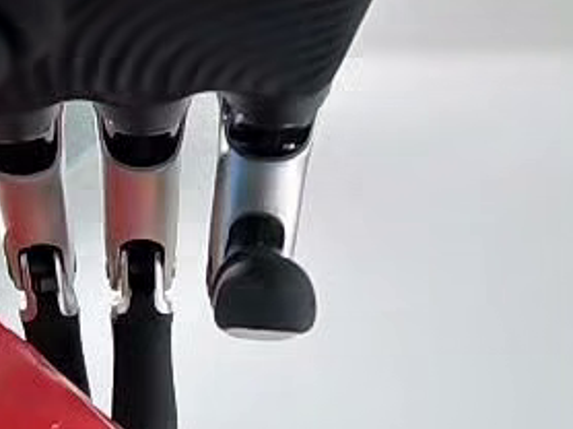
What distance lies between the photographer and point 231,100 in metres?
0.12

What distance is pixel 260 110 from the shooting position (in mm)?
115

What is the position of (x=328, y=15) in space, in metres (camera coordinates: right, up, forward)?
(0.004, 0.023, 0.087)

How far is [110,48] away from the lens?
75 mm

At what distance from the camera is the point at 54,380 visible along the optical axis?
0.342 ft

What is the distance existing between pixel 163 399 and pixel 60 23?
0.11m

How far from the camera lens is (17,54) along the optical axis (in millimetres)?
64

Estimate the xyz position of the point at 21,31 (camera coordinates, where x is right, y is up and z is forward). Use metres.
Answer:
(-0.024, 0.017, 0.061)

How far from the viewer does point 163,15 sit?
7.6 centimetres

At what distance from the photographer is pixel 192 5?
0.253 feet

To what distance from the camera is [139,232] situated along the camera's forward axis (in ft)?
0.48

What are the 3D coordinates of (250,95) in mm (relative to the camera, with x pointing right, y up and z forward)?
(-6, 18, 107)

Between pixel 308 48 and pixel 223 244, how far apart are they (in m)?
0.06

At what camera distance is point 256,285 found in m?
0.13
